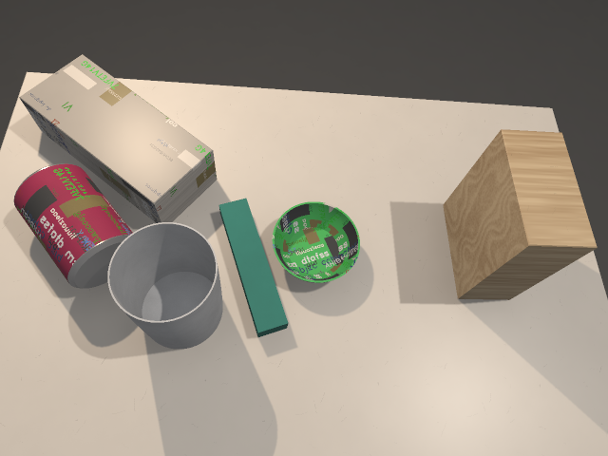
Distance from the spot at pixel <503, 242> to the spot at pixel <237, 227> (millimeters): 263
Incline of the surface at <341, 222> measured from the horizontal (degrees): 61
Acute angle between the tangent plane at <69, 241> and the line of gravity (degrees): 68
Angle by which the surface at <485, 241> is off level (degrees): 90
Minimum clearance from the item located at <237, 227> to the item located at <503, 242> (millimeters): 191
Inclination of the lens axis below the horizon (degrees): 64
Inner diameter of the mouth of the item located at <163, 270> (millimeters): 83
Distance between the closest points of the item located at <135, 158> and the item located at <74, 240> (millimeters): 13
